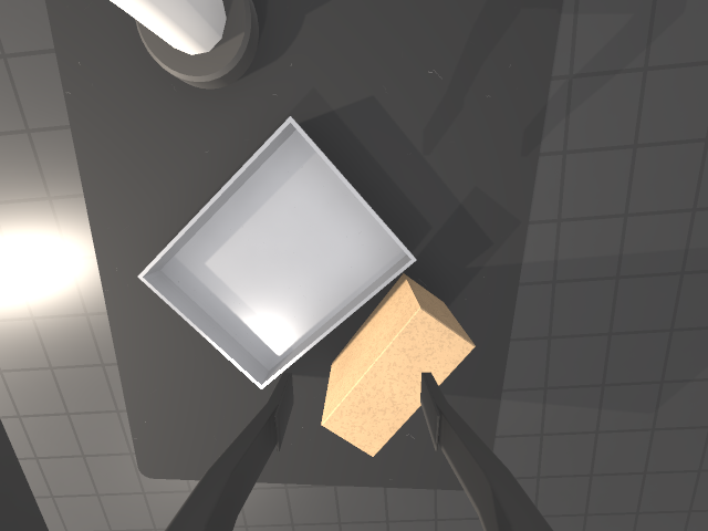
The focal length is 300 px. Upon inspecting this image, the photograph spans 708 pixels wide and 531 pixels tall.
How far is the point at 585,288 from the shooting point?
28.9 centimetres

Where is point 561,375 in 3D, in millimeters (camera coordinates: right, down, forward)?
(217, 115, 312)

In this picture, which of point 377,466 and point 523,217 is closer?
point 523,217

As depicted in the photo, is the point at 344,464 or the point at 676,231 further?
the point at 344,464

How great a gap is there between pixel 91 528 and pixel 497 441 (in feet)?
1.702

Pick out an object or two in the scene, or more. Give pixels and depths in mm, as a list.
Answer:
- box [392, 365]: 216 mm
- tray [277, 258]: 286 mm

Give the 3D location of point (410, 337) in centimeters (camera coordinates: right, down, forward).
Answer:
(4.0, 5.1, 21.0)

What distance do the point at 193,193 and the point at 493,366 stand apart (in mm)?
343

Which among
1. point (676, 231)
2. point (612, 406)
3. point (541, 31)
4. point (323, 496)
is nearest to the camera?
point (541, 31)

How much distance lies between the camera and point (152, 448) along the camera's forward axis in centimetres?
34.9

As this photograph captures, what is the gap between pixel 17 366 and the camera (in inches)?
12.89

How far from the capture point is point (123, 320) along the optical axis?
0.310 metres

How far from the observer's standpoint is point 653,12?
233 mm

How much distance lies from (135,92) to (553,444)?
0.544 m

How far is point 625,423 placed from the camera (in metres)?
0.324

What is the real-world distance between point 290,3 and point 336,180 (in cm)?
14.1

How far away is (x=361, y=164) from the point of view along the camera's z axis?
10.48 inches

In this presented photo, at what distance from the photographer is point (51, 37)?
249 mm
